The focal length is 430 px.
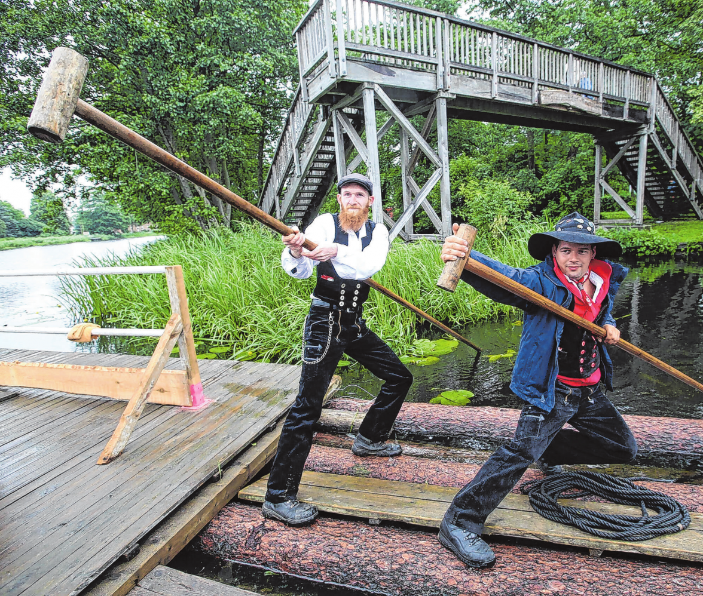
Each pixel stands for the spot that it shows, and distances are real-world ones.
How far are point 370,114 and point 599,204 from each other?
10.7m

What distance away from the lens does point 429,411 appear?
3.30 meters

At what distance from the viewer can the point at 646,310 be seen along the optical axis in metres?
7.17

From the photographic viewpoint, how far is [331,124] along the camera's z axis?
9.32 meters

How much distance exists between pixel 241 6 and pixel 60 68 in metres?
12.2

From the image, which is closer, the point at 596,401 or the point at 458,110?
the point at 596,401

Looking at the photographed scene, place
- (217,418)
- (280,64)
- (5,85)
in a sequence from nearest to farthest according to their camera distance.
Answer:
(217,418) < (5,85) < (280,64)

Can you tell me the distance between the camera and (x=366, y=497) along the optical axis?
233 centimetres

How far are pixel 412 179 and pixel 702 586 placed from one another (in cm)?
927

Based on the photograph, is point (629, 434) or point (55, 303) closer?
point (629, 434)

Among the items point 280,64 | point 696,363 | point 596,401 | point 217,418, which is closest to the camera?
point 596,401

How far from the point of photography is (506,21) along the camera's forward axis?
17734 millimetres

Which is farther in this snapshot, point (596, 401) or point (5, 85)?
point (5, 85)

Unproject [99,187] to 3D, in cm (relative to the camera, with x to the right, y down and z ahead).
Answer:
(-644, -283, 1099)

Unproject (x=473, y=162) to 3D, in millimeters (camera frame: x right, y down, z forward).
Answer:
(4340, -4807, 15266)

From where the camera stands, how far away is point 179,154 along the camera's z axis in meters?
11.9

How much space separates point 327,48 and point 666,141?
46.6 ft

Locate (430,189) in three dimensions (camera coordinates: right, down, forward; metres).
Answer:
(1.60, -2.21, 8.73)

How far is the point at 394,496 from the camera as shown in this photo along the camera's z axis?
2326 mm

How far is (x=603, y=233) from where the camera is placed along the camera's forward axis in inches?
457

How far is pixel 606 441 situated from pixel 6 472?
3442 mm

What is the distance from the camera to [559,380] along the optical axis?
81.8 inches

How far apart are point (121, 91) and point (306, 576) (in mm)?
12213
